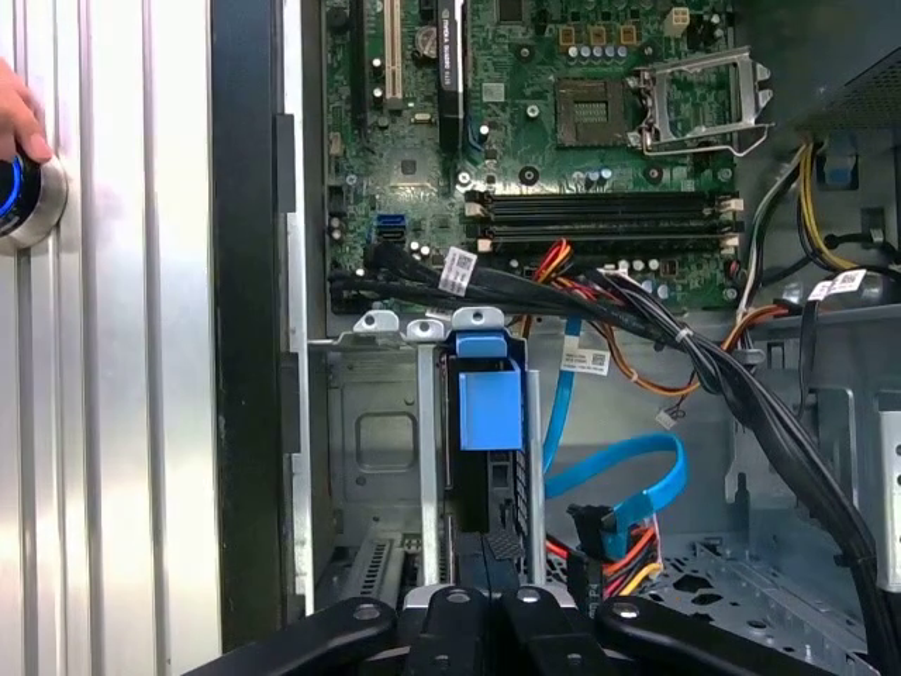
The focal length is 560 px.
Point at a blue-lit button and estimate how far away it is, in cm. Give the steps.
Location: (30, 203)
Edges: (34, 162), (34, 245)
Span in pixels = 245 - 162 = 83 px
Physical span: about 5.0 cm
Depth = focal length * physical span / span in pixels = 560 * 5.0 / 83 = 33.7 cm
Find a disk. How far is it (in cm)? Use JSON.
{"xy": [489, 414], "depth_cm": 18.8}
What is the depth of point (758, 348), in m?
0.312
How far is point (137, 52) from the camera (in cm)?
34.8
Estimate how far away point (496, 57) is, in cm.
33.6
